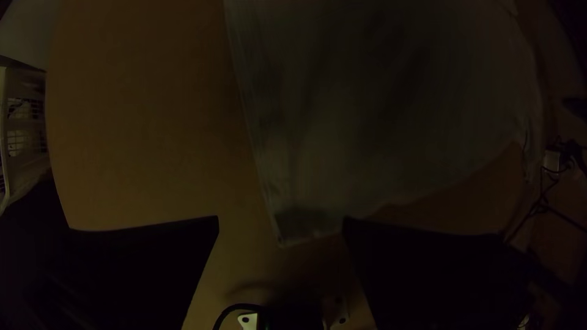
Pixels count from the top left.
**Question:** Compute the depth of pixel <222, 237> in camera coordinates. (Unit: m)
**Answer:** 0.167 m

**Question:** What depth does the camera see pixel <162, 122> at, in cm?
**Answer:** 15.4 cm

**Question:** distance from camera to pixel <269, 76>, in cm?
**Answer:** 15.2 cm

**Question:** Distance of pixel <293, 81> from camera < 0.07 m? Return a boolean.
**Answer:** false

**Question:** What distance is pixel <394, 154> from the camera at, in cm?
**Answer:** 16.2 cm

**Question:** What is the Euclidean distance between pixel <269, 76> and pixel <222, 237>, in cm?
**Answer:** 13.6 cm

